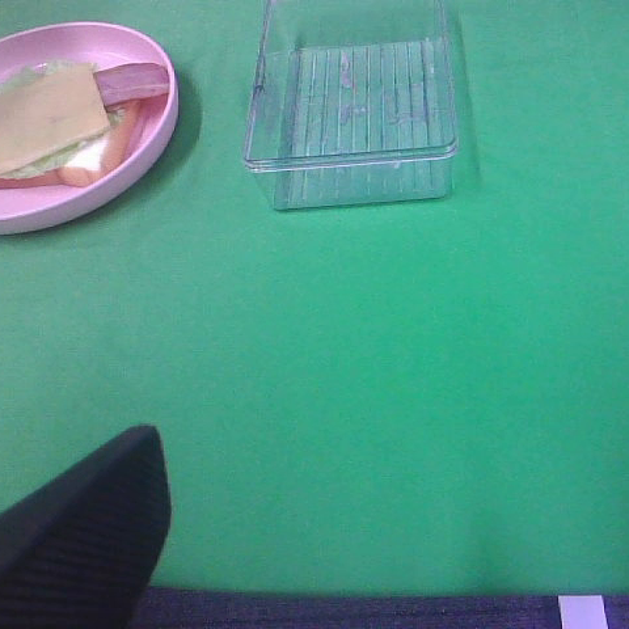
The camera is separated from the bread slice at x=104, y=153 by 452 millimetres.
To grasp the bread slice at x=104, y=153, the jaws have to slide left.
